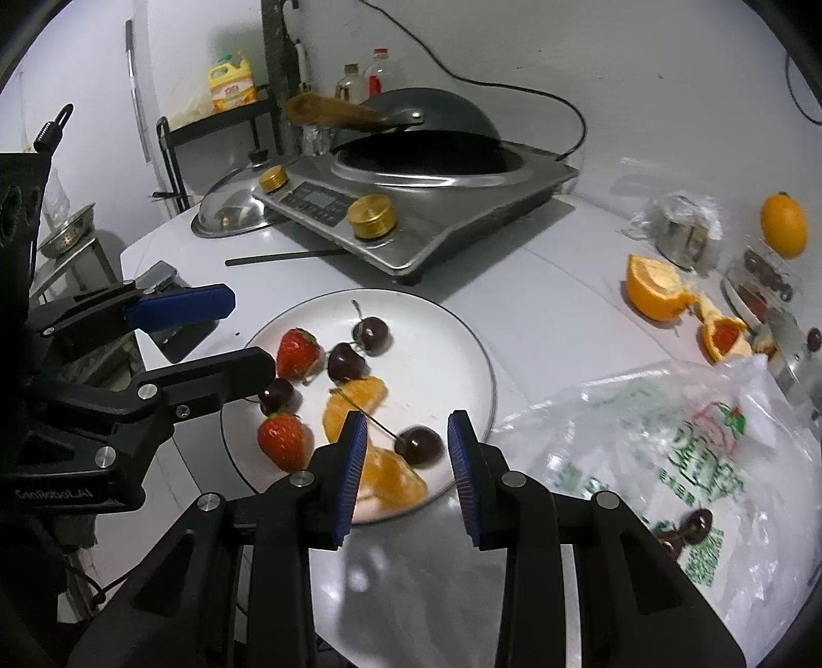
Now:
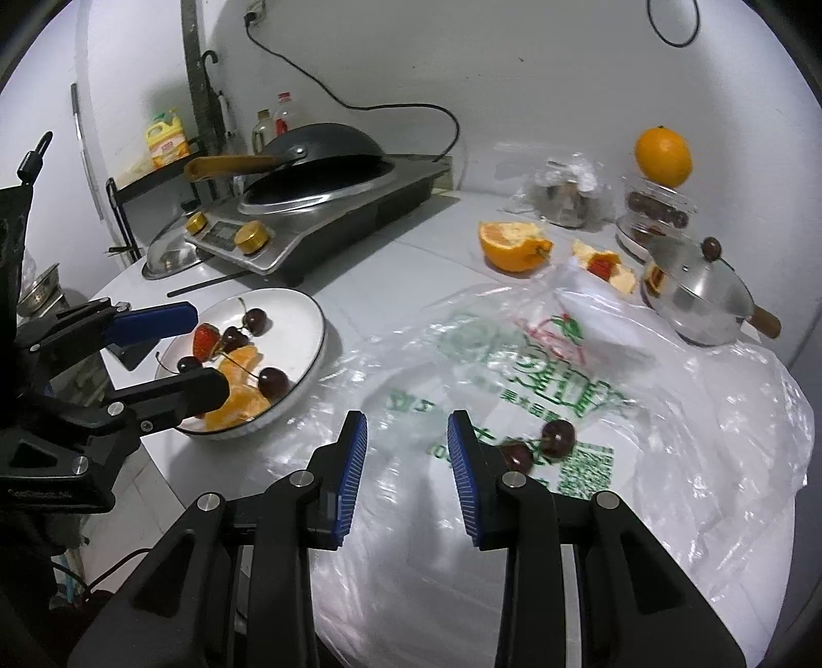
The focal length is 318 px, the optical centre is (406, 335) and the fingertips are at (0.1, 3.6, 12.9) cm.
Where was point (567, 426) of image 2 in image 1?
[708, 515]
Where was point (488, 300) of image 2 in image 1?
[673, 378]
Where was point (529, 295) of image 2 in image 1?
[710, 383]
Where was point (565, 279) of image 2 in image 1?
[746, 376]
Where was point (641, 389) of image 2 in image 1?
[759, 481]
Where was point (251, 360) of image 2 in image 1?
[377, 401]
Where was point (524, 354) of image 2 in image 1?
[675, 428]
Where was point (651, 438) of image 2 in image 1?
[753, 526]
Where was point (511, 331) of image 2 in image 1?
[673, 405]
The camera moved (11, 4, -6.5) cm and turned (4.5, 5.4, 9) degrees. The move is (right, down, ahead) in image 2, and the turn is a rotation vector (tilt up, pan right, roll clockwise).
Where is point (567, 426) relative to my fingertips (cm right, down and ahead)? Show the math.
Same point in image 1: (708, 515)
Lens distortion: too large to triangulate
Estimated depth ≈ 18.9 cm
Right of the camera ≈ 10.9 cm
Down from the camera ≈ 6.2 cm
Offset = (right, down, depth) - fingertips = (10.9, 6.2, 18.9) - (0.1, 3.6, 12.9) = (10.8, 2.6, 6.0) cm
Would closing now pinch that exact spot? no
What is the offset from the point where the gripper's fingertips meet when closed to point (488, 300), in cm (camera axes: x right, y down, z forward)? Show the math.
Same point in image 1: (673, 378)
Lens distortion: too large to triangulate
Estimated depth ≈ 22.9 cm
Right of the camera ≈ 6.1 cm
Down from the camera ≈ -2.6 cm
Offset = (right, down, depth) - fingertips = (6.1, -2.6, 22.9) - (0.1, 3.6, 12.9) = (6.0, -6.2, 10.0) cm
Would closing now pinch that exact spot? no
